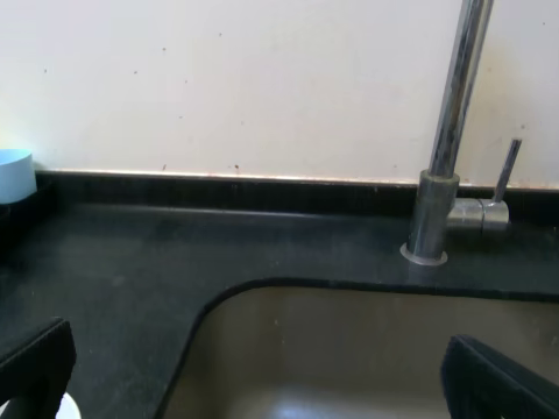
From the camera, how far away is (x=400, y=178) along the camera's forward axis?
48.8 centimetres

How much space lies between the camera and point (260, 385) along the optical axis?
37.2cm

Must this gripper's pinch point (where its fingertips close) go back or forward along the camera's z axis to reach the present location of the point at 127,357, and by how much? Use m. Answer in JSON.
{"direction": "forward", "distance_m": 0.195}

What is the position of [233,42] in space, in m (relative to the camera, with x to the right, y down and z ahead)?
(-0.053, -0.191, 0.433)

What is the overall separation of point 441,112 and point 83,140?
43.6cm

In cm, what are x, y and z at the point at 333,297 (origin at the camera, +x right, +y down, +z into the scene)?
(5.2, 8.5, 37.1)

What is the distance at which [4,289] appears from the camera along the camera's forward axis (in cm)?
36.2

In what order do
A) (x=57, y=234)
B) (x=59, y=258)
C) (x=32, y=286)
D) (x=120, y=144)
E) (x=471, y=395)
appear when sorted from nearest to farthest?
(x=471, y=395) → (x=32, y=286) → (x=59, y=258) → (x=57, y=234) → (x=120, y=144)

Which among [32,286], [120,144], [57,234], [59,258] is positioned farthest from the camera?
[120,144]

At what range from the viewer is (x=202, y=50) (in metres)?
0.439

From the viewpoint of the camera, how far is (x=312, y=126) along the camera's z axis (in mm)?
469

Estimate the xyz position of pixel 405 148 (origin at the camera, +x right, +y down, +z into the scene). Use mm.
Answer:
(152, -74, 472)

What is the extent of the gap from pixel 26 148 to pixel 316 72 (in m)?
0.406

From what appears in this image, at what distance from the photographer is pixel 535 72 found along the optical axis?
42.8 centimetres

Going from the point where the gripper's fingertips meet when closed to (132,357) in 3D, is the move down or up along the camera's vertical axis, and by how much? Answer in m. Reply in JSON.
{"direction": "down", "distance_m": 0.082}

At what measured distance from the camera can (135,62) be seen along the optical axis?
1.476 ft

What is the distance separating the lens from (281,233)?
0.463 meters

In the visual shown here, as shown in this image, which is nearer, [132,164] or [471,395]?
[471,395]

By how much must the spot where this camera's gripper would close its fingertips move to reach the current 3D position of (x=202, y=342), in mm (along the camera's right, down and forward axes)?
(-61, 79, 225)

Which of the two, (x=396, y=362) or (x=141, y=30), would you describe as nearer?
(x=396, y=362)

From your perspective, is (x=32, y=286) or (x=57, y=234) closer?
(x=32, y=286)

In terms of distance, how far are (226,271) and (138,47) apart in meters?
0.284

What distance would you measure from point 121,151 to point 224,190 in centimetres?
14.9

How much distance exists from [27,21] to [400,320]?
0.537 m

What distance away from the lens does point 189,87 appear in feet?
1.504

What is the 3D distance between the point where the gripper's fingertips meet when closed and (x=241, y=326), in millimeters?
274

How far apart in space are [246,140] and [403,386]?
32.9cm
